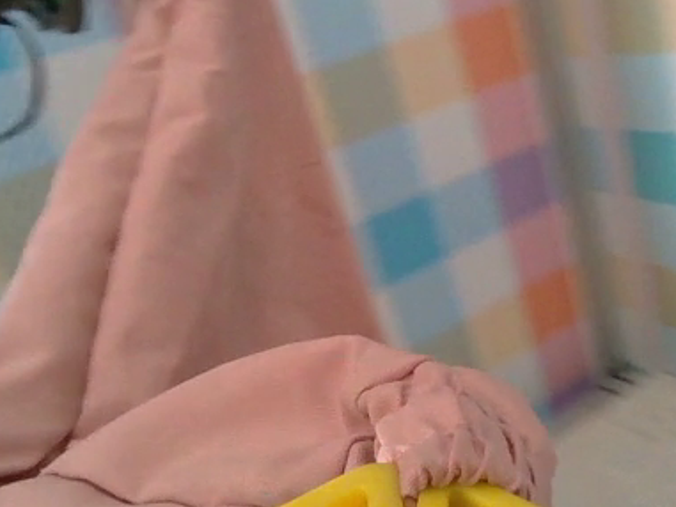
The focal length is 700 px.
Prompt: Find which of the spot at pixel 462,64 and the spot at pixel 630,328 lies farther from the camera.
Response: the spot at pixel 630,328

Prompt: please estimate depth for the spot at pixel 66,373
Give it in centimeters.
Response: 18.9 cm

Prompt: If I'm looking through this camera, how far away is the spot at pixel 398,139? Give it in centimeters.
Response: 78.6 cm

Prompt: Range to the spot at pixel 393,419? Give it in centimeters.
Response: 9.0 cm

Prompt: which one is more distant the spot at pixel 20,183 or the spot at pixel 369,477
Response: the spot at pixel 20,183

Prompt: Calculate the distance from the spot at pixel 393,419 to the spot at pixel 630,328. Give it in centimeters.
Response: 92.6 cm

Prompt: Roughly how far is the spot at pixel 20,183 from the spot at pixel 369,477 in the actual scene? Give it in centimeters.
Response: 63.8 cm

